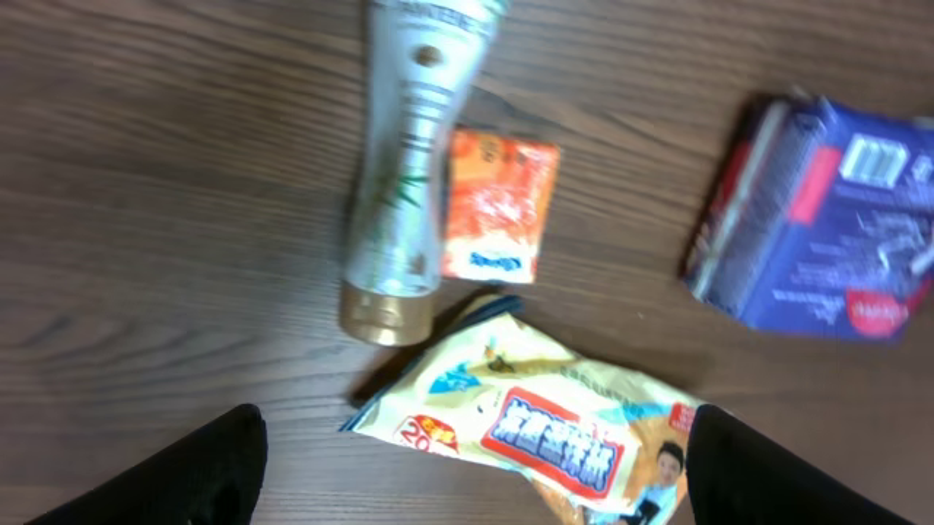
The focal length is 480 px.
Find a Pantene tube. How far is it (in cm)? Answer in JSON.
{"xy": [429, 35], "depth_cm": 18.2}
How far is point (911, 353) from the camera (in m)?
0.375
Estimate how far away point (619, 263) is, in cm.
29.2
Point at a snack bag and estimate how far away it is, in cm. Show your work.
Location: (504, 168)
Opposite edges: (484, 279), (507, 138)
Apparent size = √((507 − 484)² + (279 − 138)²) = 143 px
Real size ≈ 7.3 cm
Depth = focal length × real size ÷ apparent size = 480 × 7.3 ÷ 143 = 24.5 cm
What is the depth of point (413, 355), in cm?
29.4
